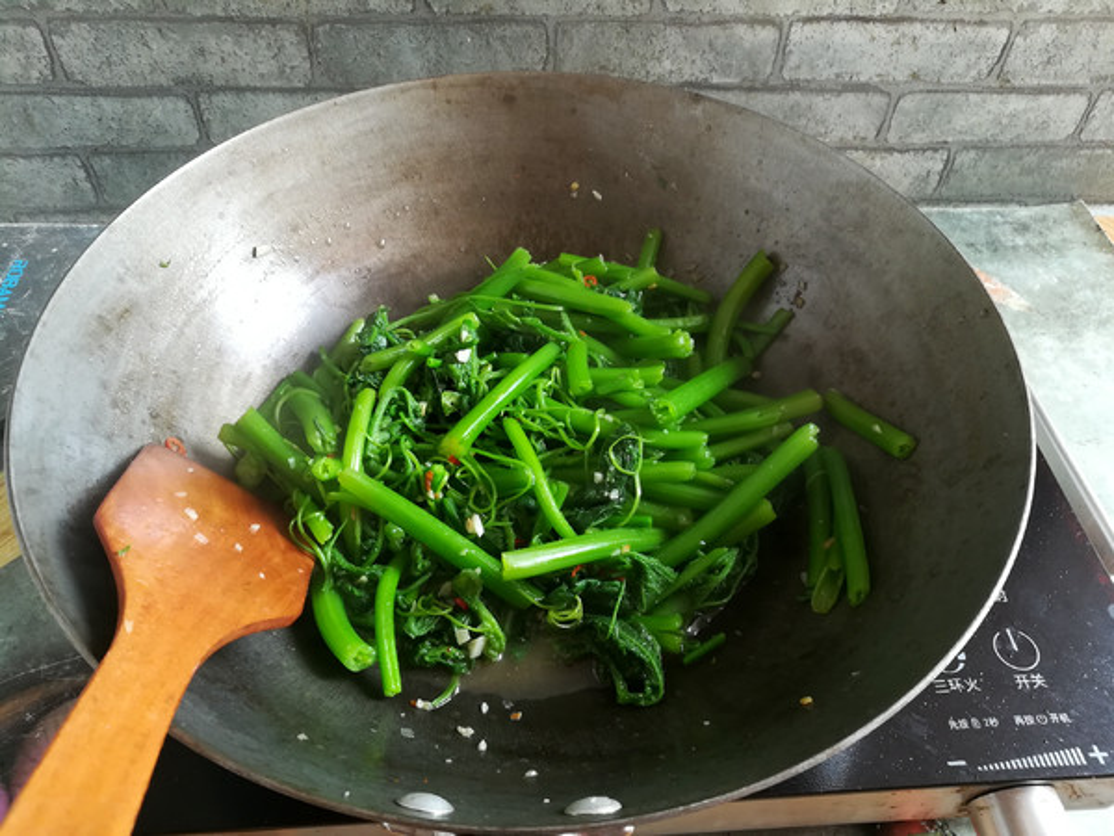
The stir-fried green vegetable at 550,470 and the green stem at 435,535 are 5.7 centimeters apart.
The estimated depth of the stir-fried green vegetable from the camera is 44.3 centimeters.
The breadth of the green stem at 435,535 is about 0.9 centimeters.
